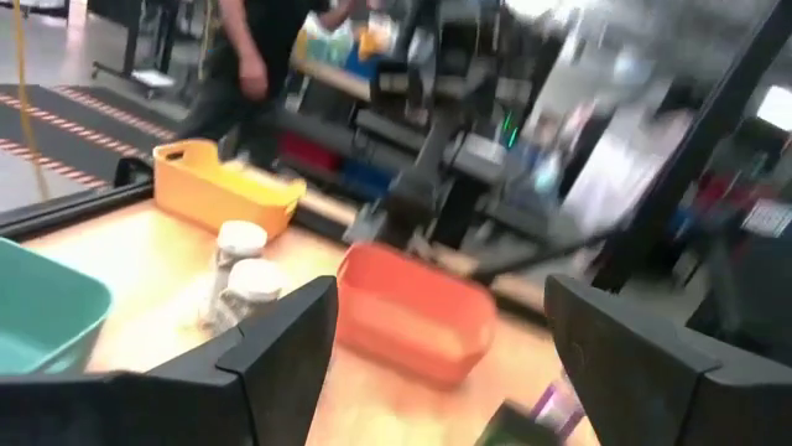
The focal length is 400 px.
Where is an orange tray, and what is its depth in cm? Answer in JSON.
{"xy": [418, 315], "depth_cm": 59.2}
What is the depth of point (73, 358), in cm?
26.5
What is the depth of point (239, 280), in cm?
35.4
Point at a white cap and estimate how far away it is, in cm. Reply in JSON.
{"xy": [243, 236], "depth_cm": 39.3}
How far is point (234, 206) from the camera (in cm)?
55.7
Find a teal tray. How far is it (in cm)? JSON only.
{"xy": [56, 301], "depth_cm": 30.9}
